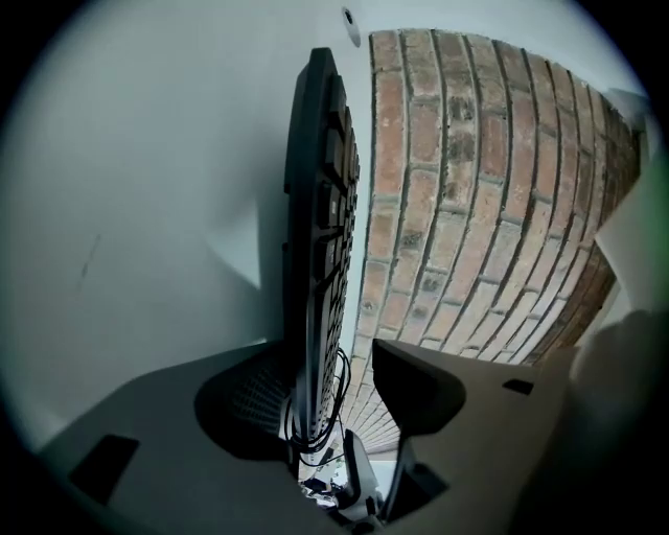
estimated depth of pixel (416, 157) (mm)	244
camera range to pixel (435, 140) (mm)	216
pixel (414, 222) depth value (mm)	299
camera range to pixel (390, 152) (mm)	259
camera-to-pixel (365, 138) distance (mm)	246
